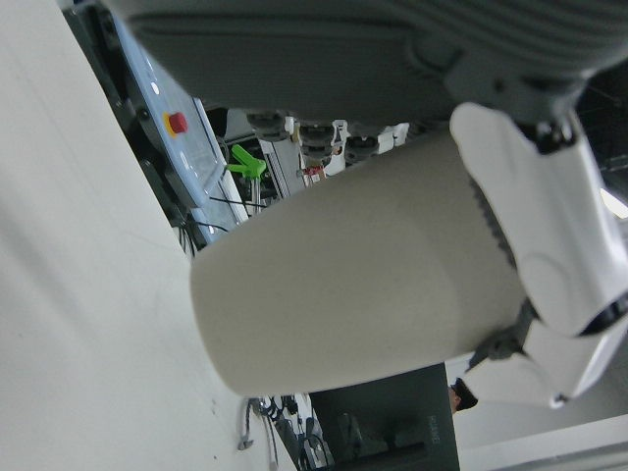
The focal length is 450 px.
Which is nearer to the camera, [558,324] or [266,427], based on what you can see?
[558,324]

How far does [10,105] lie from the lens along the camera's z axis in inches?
13.23

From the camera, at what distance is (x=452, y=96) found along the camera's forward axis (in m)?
0.077

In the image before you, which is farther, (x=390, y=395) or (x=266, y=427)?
(x=390, y=395)

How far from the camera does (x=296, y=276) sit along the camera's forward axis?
12.3 centimetres

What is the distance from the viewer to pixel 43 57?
15.43 inches

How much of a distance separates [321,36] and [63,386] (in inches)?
13.20

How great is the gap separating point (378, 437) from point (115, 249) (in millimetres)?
914

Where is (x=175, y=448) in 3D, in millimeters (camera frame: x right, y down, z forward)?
(-138, 213, 447)

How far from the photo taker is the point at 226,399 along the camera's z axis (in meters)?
0.605

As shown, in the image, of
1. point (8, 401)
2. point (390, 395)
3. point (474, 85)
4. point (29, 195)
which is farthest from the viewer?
point (390, 395)

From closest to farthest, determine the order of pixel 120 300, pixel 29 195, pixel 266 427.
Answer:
pixel 29 195 < pixel 120 300 < pixel 266 427

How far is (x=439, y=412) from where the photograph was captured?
3.489 feet

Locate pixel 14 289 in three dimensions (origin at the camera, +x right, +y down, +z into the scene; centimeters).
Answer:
(-19.8, 3.7, 29.7)

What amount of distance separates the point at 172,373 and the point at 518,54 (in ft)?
1.598

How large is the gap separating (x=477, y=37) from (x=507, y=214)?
3.2 centimetres

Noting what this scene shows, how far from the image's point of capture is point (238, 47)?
7.7 centimetres

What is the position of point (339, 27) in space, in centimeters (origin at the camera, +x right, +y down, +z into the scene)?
(0.4, -3.2, 7.1)

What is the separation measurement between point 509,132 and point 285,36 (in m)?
0.039

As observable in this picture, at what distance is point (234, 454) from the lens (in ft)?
1.922

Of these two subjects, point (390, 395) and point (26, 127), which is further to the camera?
point (390, 395)

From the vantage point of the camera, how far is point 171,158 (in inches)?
23.53
